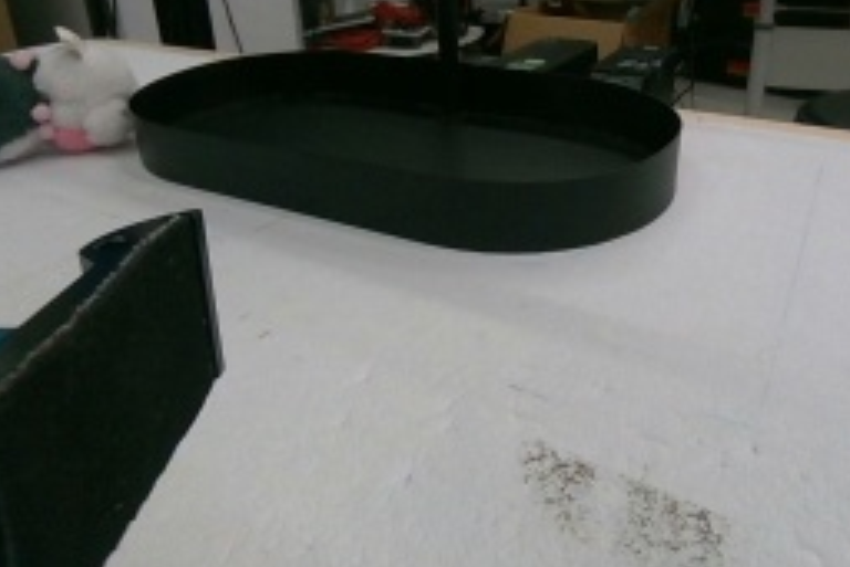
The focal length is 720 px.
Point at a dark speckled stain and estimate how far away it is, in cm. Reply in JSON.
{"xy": [605, 508], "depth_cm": 16.7}
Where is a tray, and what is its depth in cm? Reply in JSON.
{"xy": [479, 157], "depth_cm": 37.2}
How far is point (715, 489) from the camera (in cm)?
17.1
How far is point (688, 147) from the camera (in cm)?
38.2
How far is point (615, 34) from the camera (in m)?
2.44
